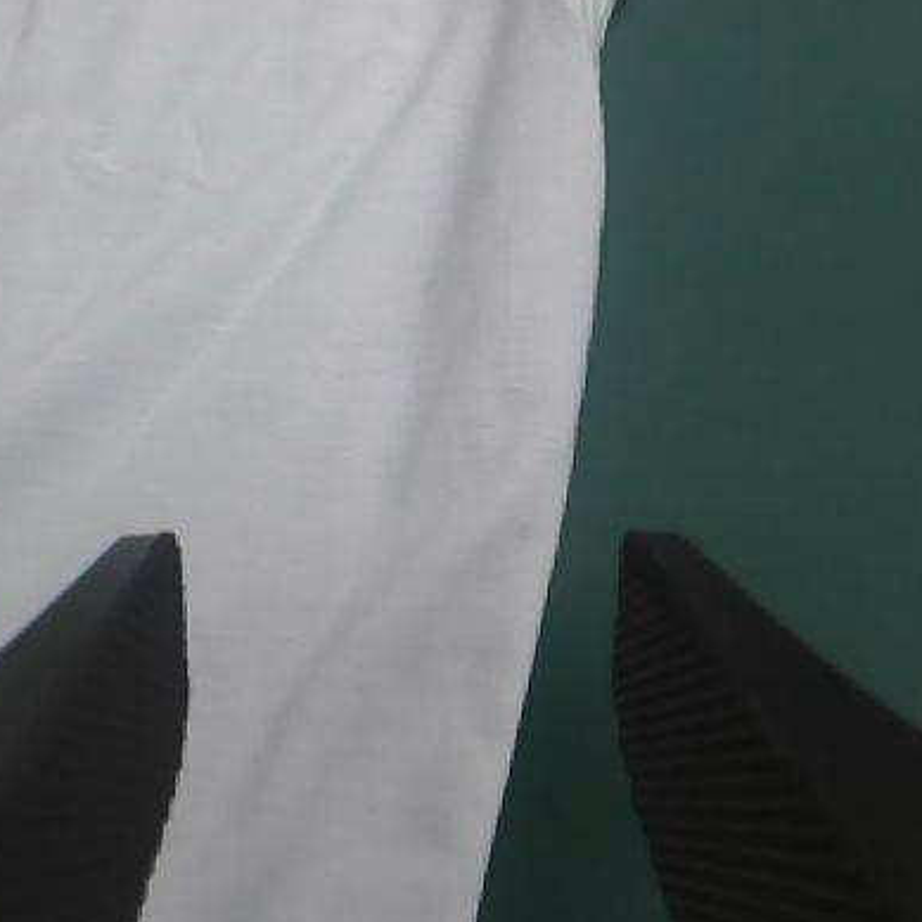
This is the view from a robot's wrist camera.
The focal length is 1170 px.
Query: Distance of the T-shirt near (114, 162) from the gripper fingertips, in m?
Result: The T-shirt near (114, 162) is 0.166m away.
